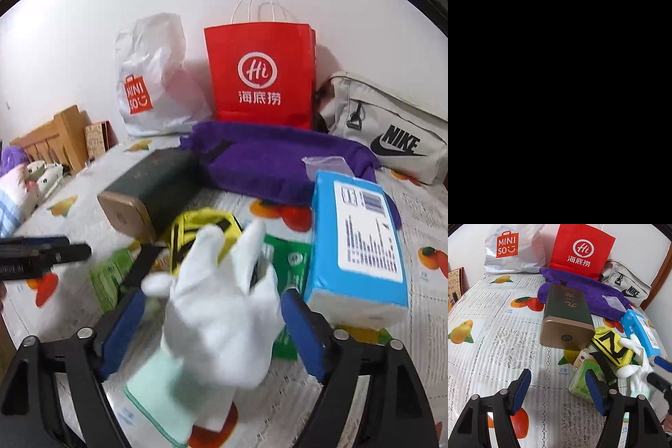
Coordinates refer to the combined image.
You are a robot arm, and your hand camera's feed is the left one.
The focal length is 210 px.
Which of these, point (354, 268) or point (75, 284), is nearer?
point (354, 268)

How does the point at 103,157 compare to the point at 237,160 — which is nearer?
the point at 237,160

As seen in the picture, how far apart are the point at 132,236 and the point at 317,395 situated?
0.263 metres

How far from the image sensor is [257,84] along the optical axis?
1.256 feet

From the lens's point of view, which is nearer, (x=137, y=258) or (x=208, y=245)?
(x=208, y=245)

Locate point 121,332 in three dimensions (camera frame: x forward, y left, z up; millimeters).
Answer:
(72, 42, -44)

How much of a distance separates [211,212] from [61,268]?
21.6 centimetres

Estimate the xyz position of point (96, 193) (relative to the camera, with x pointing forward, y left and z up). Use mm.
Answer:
(342, 235, 60)

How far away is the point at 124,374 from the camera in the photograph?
13.3cm

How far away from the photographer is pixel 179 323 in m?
0.114

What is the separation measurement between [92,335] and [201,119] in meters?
0.517

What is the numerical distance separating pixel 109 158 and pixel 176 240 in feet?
1.251

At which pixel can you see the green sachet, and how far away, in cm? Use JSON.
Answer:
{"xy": [288, 262], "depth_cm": 20.7}

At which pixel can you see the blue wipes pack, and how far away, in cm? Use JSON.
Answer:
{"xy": [357, 241], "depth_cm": 14.9}

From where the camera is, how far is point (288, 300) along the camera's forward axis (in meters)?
0.096

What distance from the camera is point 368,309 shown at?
0.124 metres

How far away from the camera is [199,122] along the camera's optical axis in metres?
0.479

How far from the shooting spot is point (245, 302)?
12.1cm

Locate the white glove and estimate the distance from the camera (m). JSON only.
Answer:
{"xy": [226, 320], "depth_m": 0.113}

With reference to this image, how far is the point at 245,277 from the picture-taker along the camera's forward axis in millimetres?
137
